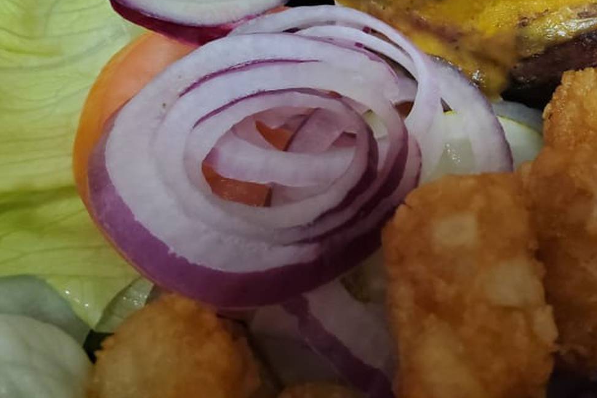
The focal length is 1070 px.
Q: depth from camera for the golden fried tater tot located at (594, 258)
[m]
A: roughly 0.156 m
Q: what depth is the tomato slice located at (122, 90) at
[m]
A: roughly 0.199 m
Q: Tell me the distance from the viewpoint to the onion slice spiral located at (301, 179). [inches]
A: roughly 7.1 in
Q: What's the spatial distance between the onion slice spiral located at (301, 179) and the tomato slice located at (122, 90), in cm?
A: roughly 4.3 cm
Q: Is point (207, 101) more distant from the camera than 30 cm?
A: no
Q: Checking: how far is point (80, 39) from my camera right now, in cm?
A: roughly 22.3 cm
